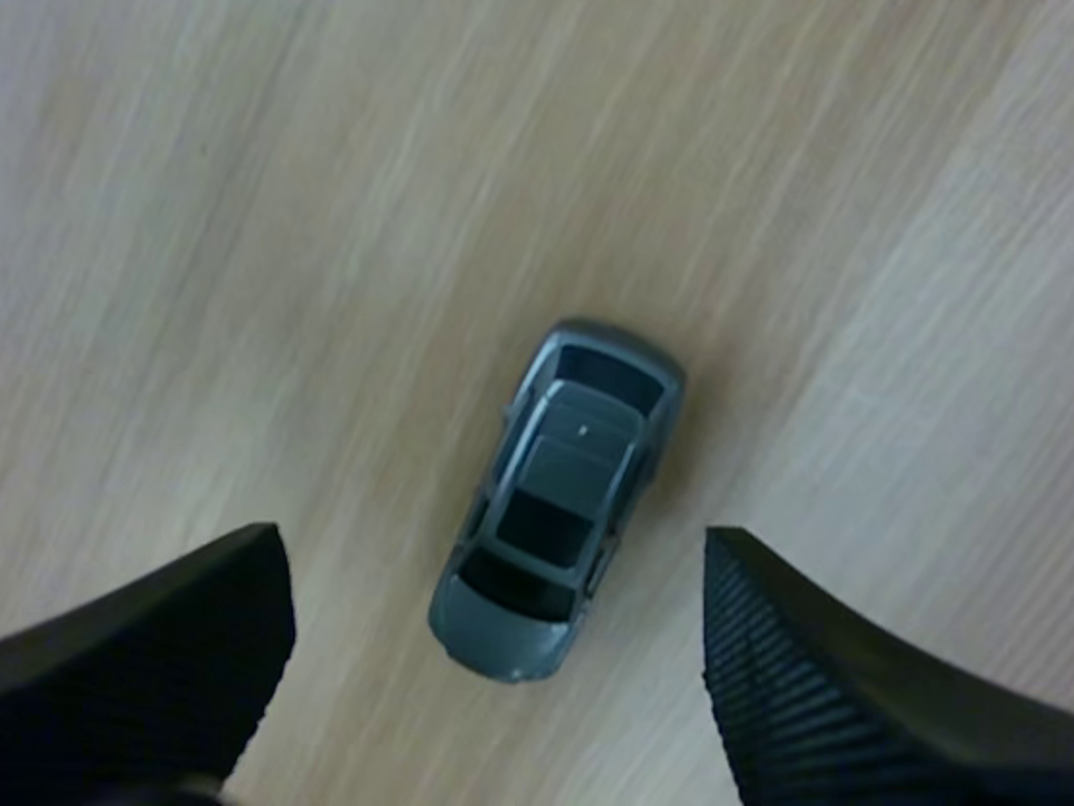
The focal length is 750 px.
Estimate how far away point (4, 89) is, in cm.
13.4
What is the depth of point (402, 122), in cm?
13.2
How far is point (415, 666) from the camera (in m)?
0.157
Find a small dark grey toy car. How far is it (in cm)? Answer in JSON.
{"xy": [590, 415], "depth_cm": 12.2}
